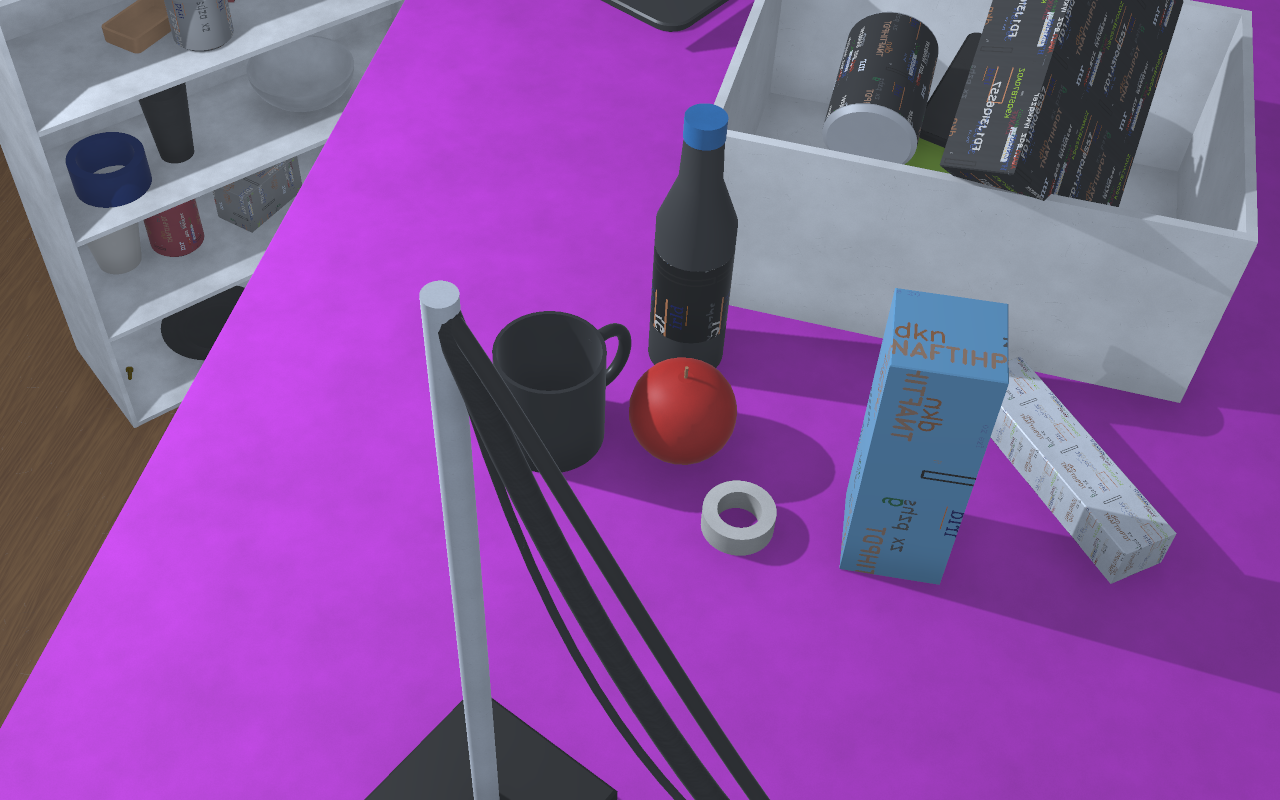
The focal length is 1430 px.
> Is the spot at pixel (x=523, y=787) or is the can at (x=882, y=88) the farther one from the camera?
The can at (x=882, y=88)
> What's the depth of the box at (x=1078, y=479) in this frame? I need it in meters.
1.021 m
> Depth estimate for the mug at (x=561, y=365), please. I need it in meters.
1.079 m
> distance the box at (x=1078, y=479) and the can at (x=882, y=88)
I need it in meters.
0.327 m
> How far into the scene is the bottle at (x=694, y=247), counting from the camera? I need it in meters.
1.018 m
> I wonder if the spot at pixel (x=637, y=420) is further away from the camera than the spot at pixel (x=133, y=192). Yes or no?
No
